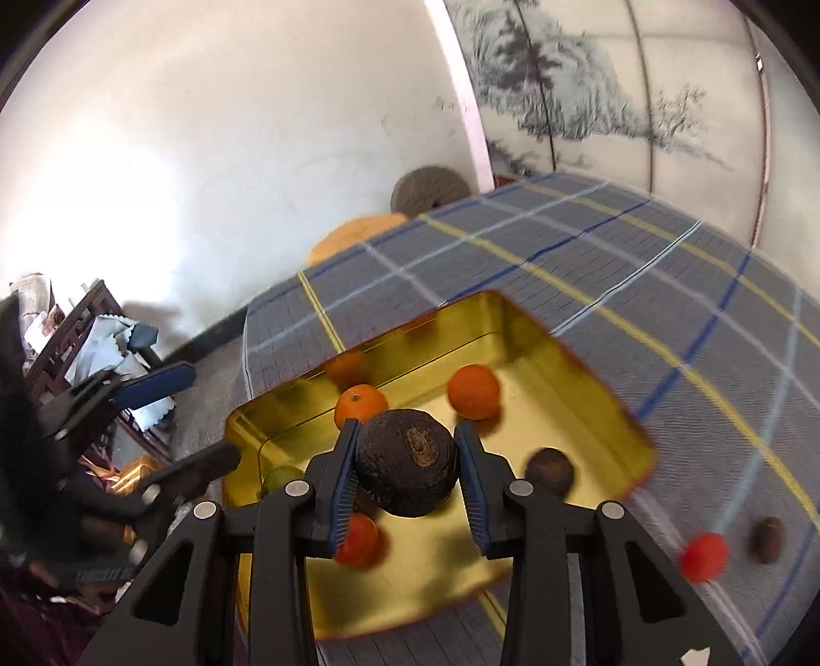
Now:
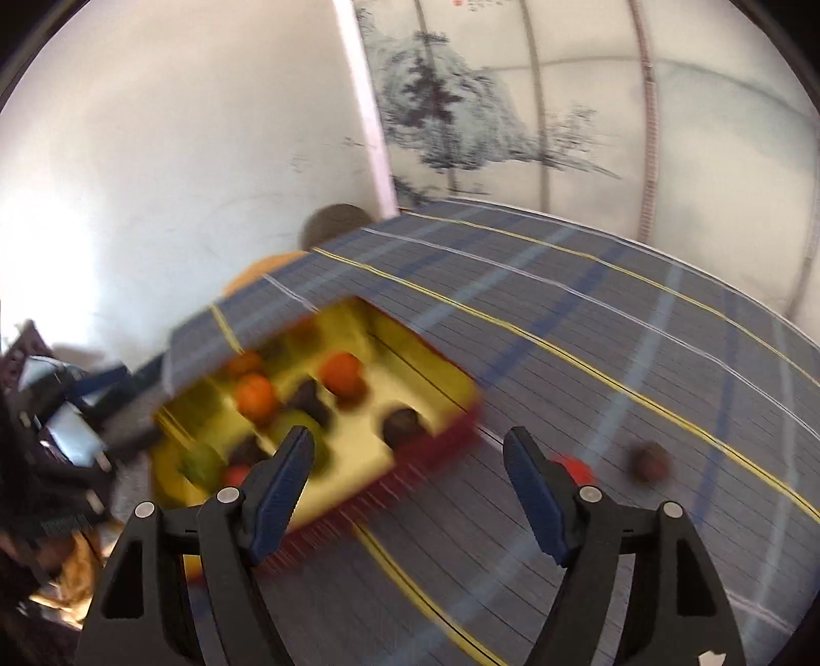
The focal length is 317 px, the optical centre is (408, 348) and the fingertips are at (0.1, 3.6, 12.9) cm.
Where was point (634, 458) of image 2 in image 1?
[756, 529]
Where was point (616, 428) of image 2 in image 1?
[747, 493]
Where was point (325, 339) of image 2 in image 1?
[448, 338]
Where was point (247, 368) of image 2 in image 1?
[349, 368]
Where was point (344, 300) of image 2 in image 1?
[478, 294]
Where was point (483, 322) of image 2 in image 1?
[626, 336]
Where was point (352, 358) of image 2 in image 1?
[490, 376]
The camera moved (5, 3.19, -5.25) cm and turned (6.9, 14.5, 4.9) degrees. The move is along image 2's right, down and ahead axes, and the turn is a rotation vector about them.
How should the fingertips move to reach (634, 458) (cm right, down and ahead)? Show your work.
Match in image 1: (756, 529)
Lens distortion: too large to triangulate
Depth by eye ≈ 15.8 cm
Right of the camera ≈ 14.8 cm
Down from the camera ≈ 7.1 cm
Offset = (right, down, depth) - fingertips = (14.8, 7.1, 15.8) - (0.1, 3.6, 12.9) = (14.7, 3.5, 2.9) cm
Between the fingers? no
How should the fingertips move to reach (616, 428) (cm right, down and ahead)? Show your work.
Match in image 1: (747, 493)
Lens distortion: too large to triangulate
Depth by eye ≈ 19.5 cm
Right of the camera ≈ 15.6 cm
Down from the camera ≈ 6.0 cm
Offset = (right, down, depth) - fingertips = (15.6, 6.0, 19.5) - (0.1, 3.6, 12.9) = (15.5, 2.4, 6.6) cm
Between the fingers? no
